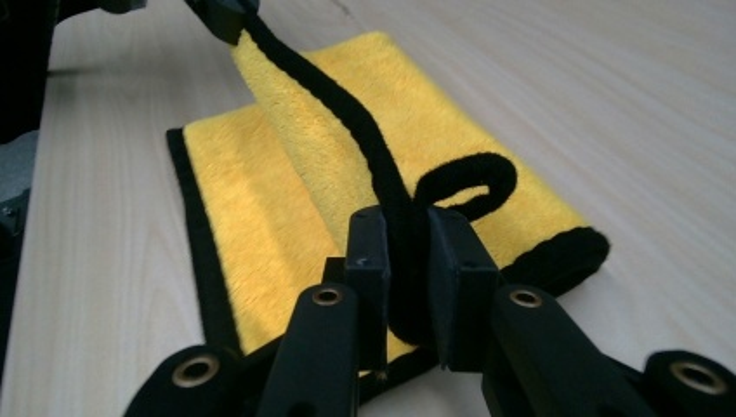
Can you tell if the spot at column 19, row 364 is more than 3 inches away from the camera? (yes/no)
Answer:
Yes
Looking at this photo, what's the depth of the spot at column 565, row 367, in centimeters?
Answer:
5.1 centimeters
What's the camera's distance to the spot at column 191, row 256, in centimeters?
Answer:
18.6 centimeters
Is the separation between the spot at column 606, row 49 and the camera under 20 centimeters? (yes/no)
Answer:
No
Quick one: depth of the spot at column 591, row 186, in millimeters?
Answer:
191 millimeters
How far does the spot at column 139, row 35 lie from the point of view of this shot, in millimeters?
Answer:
354 millimeters
